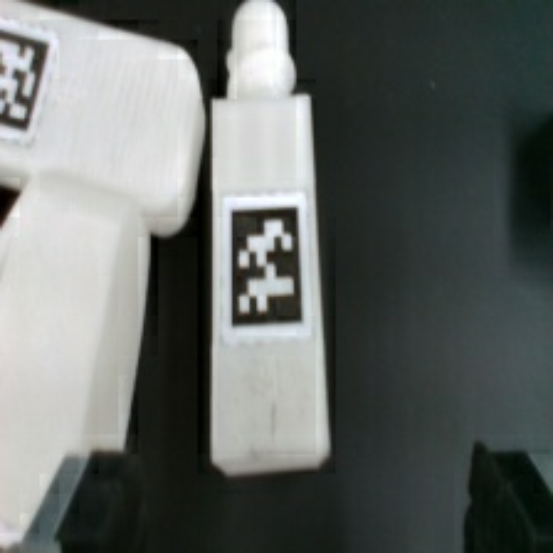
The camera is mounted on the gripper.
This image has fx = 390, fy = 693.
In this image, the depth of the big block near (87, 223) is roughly 11 cm.
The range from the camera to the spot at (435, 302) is 14 cm.
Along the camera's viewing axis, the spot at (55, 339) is 11 cm out.
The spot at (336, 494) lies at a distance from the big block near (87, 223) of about 9 cm.
